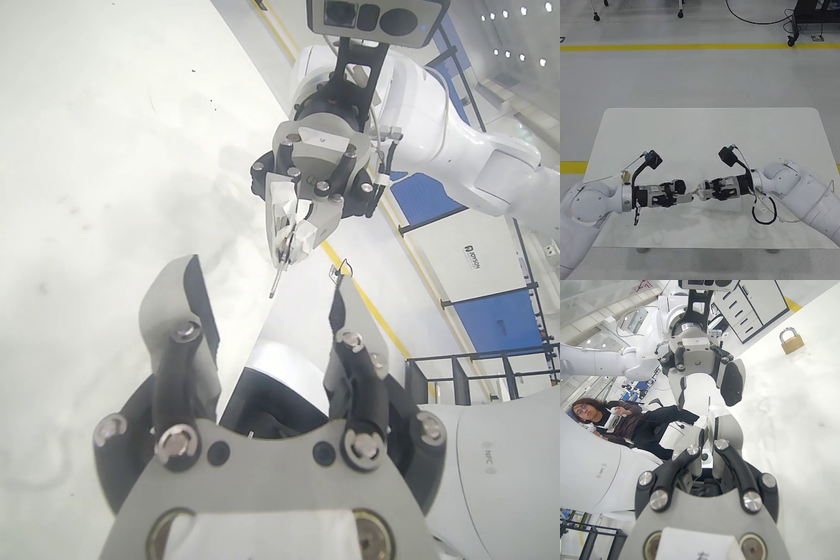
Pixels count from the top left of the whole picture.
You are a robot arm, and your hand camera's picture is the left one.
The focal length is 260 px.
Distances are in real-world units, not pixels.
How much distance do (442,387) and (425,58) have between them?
10.789ft

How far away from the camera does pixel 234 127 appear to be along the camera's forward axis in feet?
1.387

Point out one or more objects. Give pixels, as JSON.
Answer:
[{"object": "small metal key", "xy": [274, 286]}]

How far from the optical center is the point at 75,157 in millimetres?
227

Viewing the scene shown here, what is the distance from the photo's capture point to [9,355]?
0.163m

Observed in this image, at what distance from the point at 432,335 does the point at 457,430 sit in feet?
10.427

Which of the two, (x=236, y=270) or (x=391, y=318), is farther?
(x=391, y=318)

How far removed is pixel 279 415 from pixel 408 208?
10.204 feet

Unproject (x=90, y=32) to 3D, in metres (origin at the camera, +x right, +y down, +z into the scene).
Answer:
(-0.224, -0.293, 0.265)

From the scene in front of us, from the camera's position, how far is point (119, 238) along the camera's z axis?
0.787ft

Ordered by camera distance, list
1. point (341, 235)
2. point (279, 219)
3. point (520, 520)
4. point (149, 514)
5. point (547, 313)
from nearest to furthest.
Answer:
point (149, 514), point (279, 219), point (520, 520), point (341, 235), point (547, 313)

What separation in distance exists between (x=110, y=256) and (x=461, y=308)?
4516mm

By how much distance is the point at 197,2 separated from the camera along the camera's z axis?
436 mm

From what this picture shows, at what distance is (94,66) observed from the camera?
0.859 feet

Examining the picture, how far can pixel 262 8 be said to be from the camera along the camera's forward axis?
2239mm

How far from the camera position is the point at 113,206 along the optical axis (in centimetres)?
24.3

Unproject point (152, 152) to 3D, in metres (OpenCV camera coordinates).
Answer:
(-0.151, -0.151, 0.292)

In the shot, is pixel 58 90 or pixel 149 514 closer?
pixel 149 514
